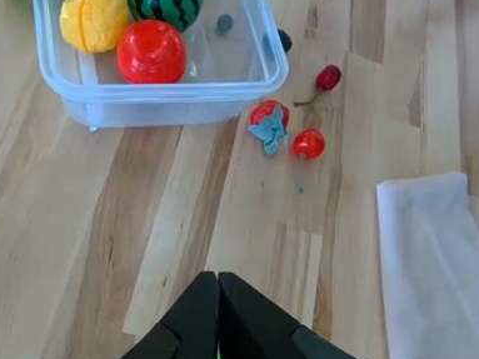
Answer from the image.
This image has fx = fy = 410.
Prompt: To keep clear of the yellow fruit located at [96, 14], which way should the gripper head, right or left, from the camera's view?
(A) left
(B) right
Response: B

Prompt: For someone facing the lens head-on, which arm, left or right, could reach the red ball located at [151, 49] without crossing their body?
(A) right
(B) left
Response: A

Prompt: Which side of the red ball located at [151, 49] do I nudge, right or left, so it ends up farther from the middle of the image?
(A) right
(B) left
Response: A

